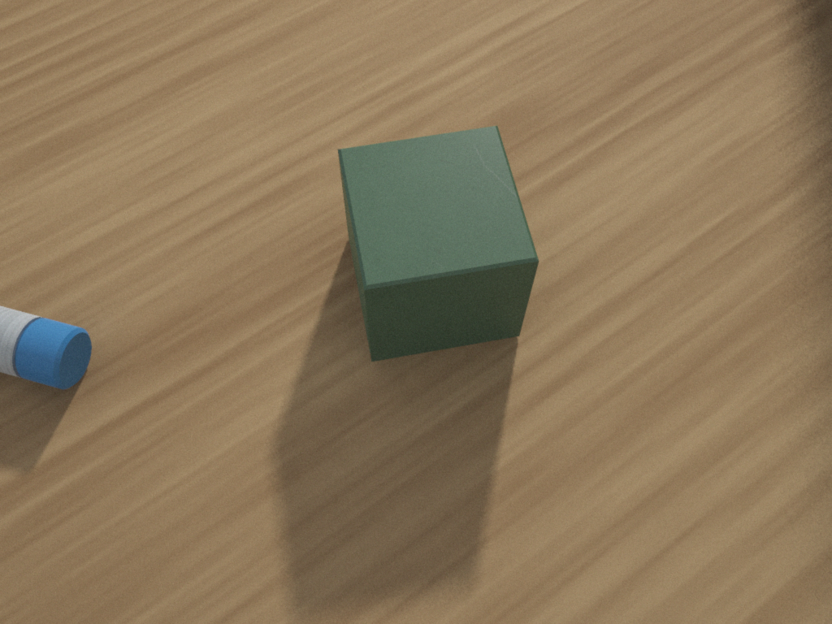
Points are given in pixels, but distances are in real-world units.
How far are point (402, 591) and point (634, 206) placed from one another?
12.9 cm

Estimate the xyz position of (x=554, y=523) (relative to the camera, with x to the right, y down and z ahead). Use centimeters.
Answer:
(3.4, 5.2, 20.2)

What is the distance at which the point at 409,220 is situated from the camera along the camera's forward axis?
0.19m

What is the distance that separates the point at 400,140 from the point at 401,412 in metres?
0.07

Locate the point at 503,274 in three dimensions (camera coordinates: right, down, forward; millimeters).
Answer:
(20, -9, 193)

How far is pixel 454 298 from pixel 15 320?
4.38 inches

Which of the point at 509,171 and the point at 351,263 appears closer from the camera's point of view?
the point at 509,171

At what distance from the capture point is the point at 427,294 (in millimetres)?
194

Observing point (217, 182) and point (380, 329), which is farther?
point (217, 182)

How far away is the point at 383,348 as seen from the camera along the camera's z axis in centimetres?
21.6

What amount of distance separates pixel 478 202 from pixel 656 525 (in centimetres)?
9.0

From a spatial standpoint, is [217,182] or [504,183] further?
[217,182]

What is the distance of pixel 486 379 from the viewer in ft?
0.72

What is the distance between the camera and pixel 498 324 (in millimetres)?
216

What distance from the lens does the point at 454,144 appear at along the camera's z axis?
20.5 centimetres

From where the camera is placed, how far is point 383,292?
0.620ft

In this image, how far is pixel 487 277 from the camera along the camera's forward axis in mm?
192
